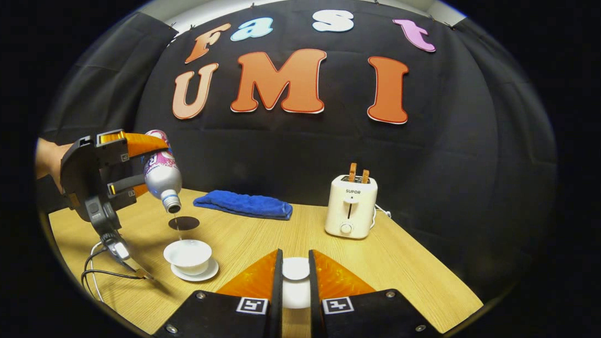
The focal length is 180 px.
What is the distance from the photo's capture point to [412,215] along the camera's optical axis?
55.3 cm

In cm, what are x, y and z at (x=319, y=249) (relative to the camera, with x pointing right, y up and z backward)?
(4.6, -21.0, -36.6)

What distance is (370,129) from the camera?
1.787 ft

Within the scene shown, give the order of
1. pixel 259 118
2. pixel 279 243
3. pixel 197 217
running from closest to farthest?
pixel 279 243, pixel 197 217, pixel 259 118

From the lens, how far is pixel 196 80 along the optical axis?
65.3cm

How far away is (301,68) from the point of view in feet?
1.81

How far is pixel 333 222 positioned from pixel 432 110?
547 mm

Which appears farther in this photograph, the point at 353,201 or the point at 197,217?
the point at 197,217

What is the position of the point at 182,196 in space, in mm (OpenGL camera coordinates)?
(-532, -137, -659)

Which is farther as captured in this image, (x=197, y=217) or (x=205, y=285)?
(x=197, y=217)

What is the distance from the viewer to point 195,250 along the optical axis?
0.744 ft

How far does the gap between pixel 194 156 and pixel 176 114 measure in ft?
0.96

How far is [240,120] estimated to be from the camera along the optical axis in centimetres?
64.4

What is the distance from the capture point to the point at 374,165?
0.57 meters

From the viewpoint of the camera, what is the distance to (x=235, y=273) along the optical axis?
25.2cm

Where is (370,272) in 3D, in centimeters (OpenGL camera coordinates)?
(13.7, -22.2, -26.3)

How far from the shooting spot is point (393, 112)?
0.50 m

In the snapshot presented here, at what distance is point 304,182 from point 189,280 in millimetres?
525

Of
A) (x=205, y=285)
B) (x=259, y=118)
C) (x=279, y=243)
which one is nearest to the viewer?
(x=205, y=285)

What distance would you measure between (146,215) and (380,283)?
685 mm

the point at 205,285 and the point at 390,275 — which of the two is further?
the point at 390,275

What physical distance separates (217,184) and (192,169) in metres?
0.16

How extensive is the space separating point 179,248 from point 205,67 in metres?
0.88
